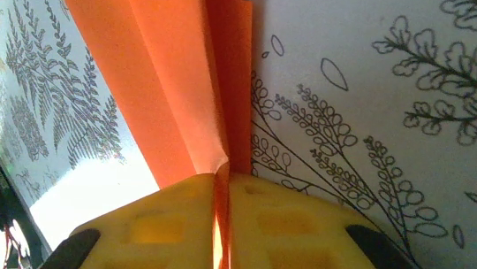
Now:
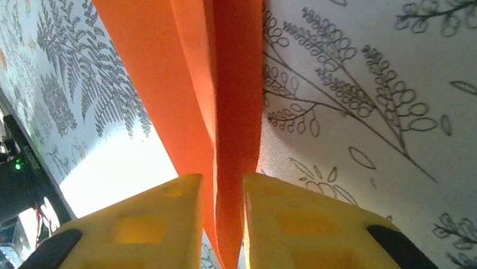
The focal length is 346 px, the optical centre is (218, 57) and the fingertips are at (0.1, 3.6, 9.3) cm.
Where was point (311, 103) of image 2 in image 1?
[304, 183]
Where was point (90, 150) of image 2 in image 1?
[62, 180]
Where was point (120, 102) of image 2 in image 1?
[95, 140]
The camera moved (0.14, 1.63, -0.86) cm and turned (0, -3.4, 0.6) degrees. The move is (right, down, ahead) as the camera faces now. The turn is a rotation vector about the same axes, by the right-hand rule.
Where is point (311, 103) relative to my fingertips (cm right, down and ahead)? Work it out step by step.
In image 1: (304, 183)
Lens distortion: small
Corrected for the turn = (304, 183) rotated by (0, 3.4, -0.6) degrees = (328, 184)
Disparity in y = 184 - 103 = 81 px
Pixels from centre = 184 - 57 = 127 px
Depth = (focal length * move down - pixels from centre * move ahead) / disparity = (346 * 1.63 - 127 * (-0.86)) / 81 = (563.98 - (-109.22)) / 81 = 673.2 / 81 = 8.3 cm
Right of the camera = (x - centre x) * depth / focal length = (311 - 218) * 8.3 / 346 = 2.2 cm
Down from the camera = (y - centre y) * depth / focal length = (103 - 57) * 8.3 / 346 = 1.1 cm
From the fingertips = (right, down, depth) - fingertips = (2.2, 1.1, 8.3) - (0.1, 3.6, 9.3) = (2.1, -2.5, -1.0) cm
Would closing now pinch that exact spot? no
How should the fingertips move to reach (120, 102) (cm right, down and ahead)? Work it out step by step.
In image 1: (95, 140)
Lens distortion: small
Corrected for the turn = (95, 140) rotated by (0, 3.4, -0.6) degrees = (119, 140)
Disparity in y = 140 - 102 = 38 px
Pixels from centre = 140 - 57 = 83 px
Depth = (focal length * move down - pixels from centre * move ahead) / disparity = (346 * 1.63 - 83 * (-0.86)) / 38 = (563.98 - (-71.38)) / 38 = 635.36 / 38 = 16.7 cm
Right of the camera = (x - centre x) * depth / focal length = (120 - 218) * 16.7 / 346 = -4.7 cm
Down from the camera = (y - centre y) * depth / focal length = (102 - 57) * 16.7 / 346 = 2.2 cm
From the fingertips = (right, down, depth) - fingertips = (-4.7, 2.2, 16.7) - (0.1, 3.6, 9.3) = (-4.8, -1.4, 7.4) cm
Would closing now pinch that exact spot? no
